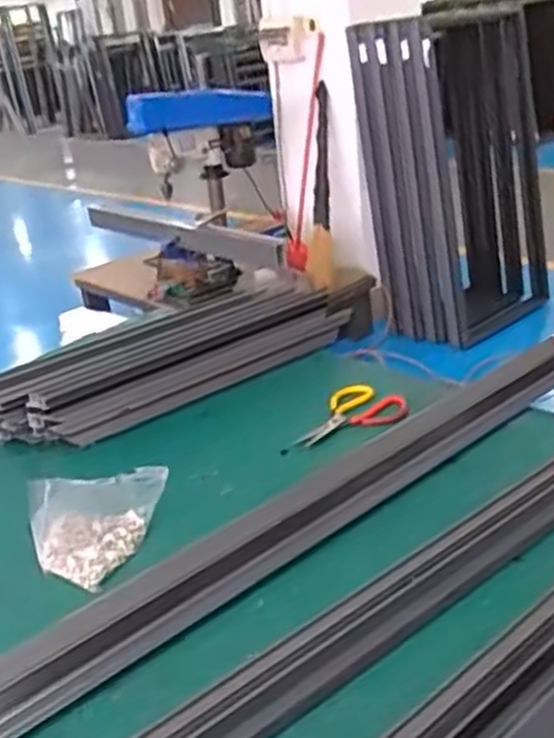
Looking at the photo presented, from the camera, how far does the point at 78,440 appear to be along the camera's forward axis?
1.304 metres

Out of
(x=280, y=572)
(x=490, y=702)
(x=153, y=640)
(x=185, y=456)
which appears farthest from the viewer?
(x=185, y=456)

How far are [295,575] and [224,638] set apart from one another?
129 millimetres

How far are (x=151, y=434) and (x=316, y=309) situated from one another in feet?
1.368

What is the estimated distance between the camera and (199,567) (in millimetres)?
909

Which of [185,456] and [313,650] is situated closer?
[313,650]

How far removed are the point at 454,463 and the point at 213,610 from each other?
0.439 meters

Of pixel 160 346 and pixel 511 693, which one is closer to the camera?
pixel 511 693

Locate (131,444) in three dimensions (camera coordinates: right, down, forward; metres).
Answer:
(-0.246, 0.128, 1.316)

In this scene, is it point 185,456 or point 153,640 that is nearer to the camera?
point 153,640

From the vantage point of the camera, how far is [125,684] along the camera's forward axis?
2.729 feet

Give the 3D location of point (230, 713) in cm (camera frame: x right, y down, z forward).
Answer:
(-4.4, 32.3, 74.2)

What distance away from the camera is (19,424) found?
1.287 metres

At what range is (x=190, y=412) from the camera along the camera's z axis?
139.7cm

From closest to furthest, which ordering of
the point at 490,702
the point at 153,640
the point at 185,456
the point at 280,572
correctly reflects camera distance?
the point at 490,702 → the point at 153,640 → the point at 280,572 → the point at 185,456

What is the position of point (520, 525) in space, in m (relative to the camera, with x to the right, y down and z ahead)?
(0.297, 0.192, 0.966)

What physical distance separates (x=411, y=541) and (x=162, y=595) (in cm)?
30.6

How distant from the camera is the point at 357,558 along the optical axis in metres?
0.956

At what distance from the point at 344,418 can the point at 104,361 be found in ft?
1.373

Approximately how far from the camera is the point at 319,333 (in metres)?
1.563

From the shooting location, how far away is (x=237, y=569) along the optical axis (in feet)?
3.058

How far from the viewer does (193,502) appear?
3.901ft

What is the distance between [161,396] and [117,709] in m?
0.631
